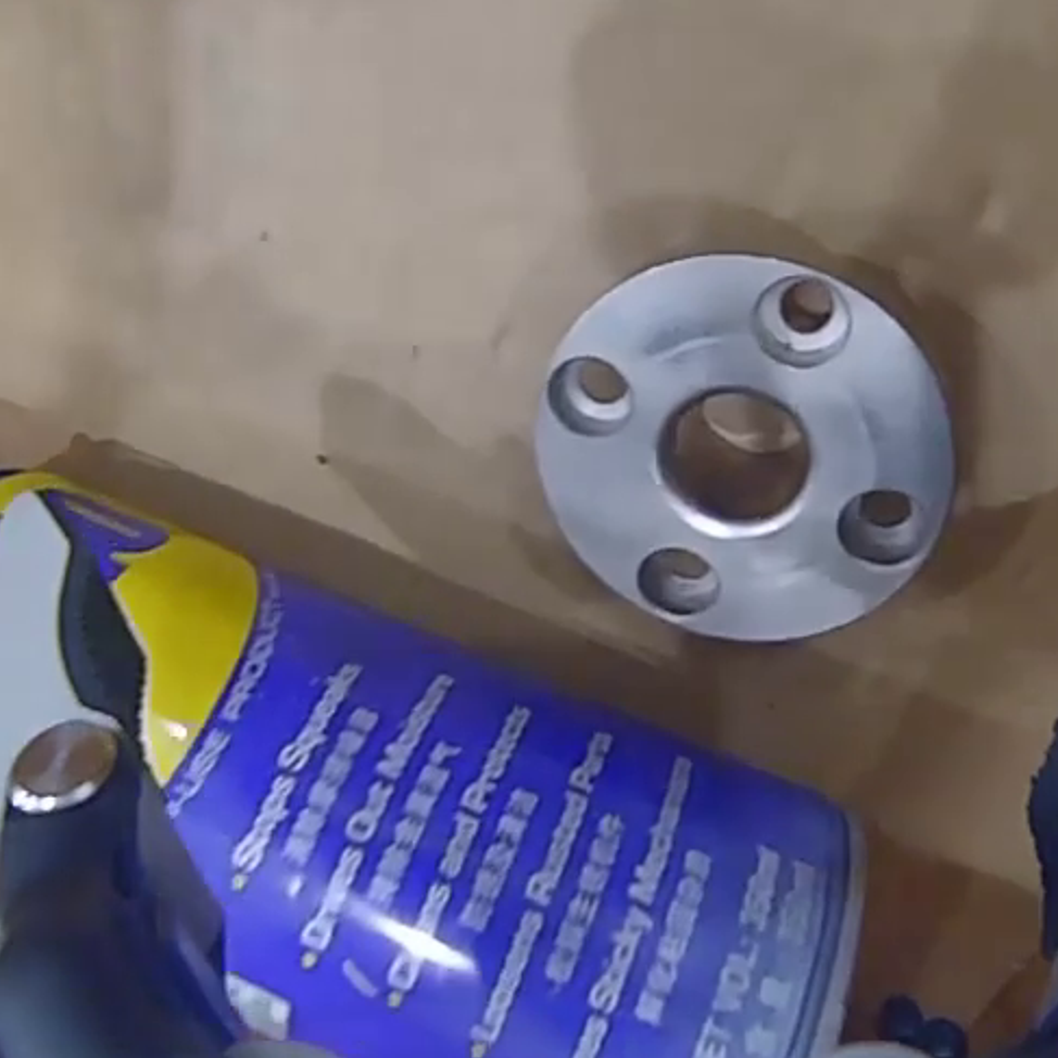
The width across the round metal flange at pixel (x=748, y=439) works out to 55 mm.
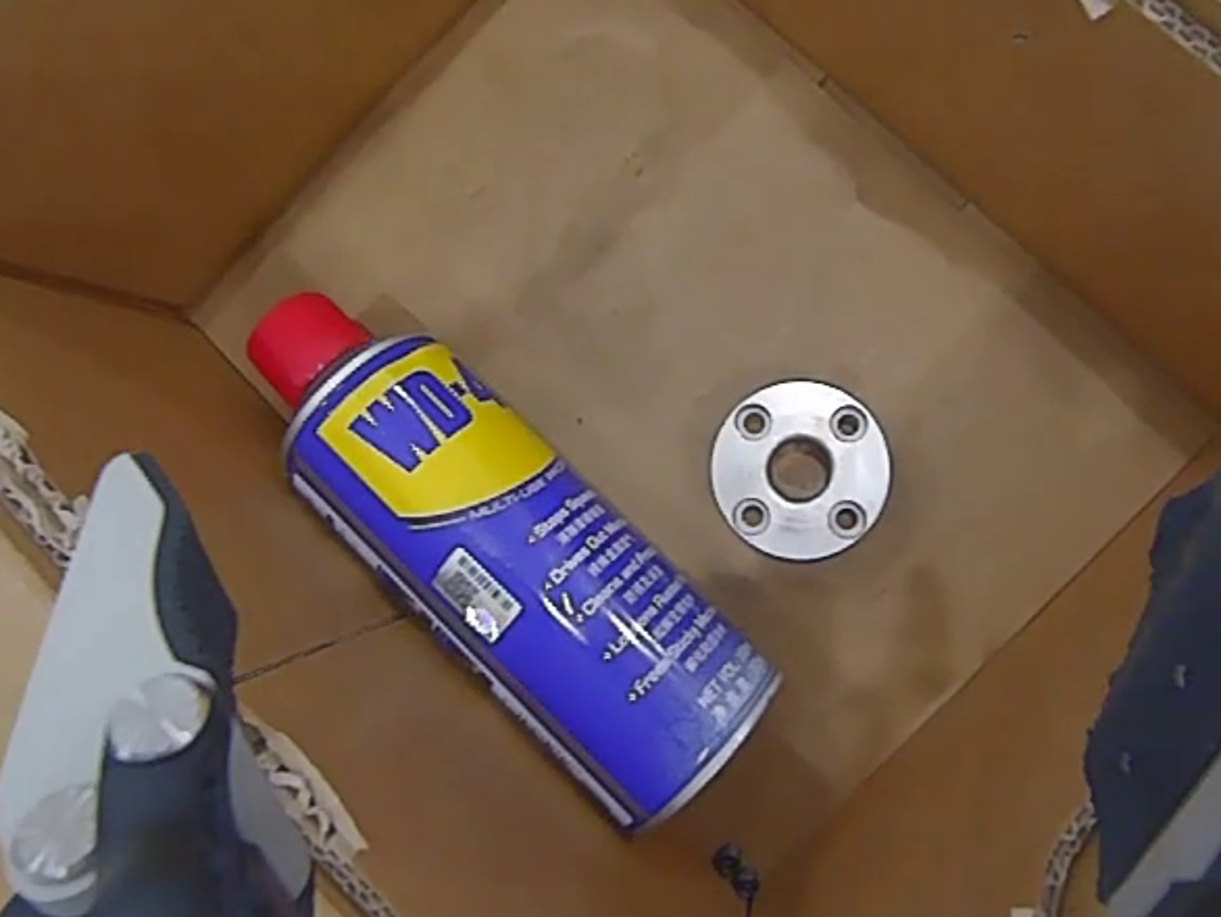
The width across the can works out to 60 mm.
